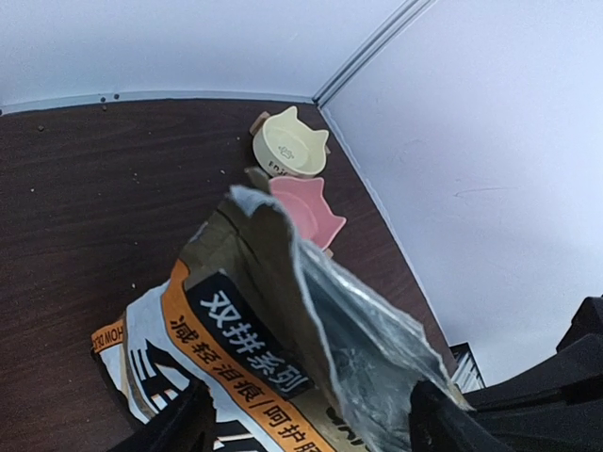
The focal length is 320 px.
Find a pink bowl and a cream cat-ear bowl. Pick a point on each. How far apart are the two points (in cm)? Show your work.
Pink bowl: at (300, 195), depth ≈ 49.6 cm
Cream cat-ear bowl: at (287, 148), depth ≈ 54.7 cm
Gap in the image plane ≈ 9.5 cm
Depth gap = 54.7 - 49.6 = 5.1 cm
Straight-line distance = √(gap in the image plane² + depth gap²) = √(9.5² + 5.1²) = 10.8 cm
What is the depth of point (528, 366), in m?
0.571
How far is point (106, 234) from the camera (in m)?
0.326
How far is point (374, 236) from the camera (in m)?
0.630
